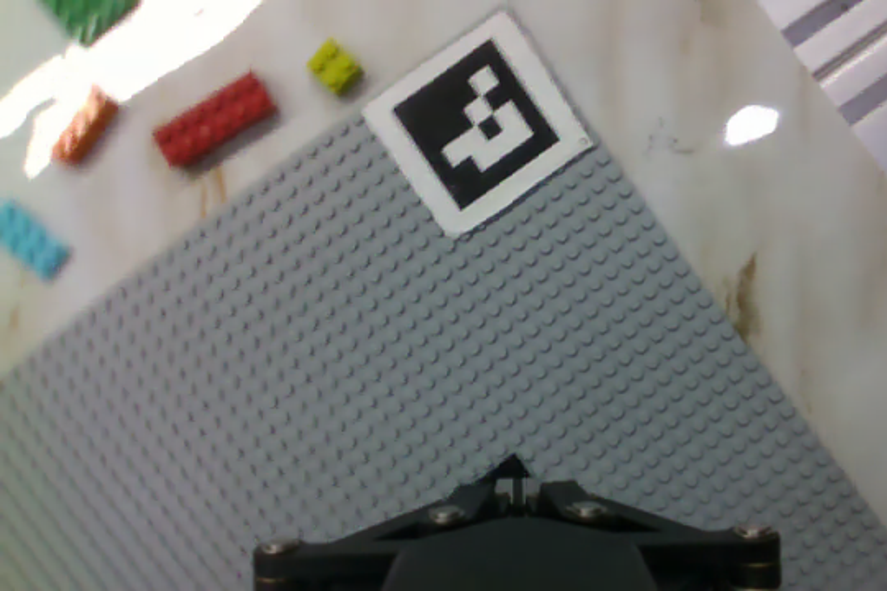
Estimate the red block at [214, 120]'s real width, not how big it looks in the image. Maybe 1.9 cm.
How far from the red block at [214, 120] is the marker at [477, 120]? About 10.6 cm.
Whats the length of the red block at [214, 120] I make the red block at [214, 120] about 5.1 cm.
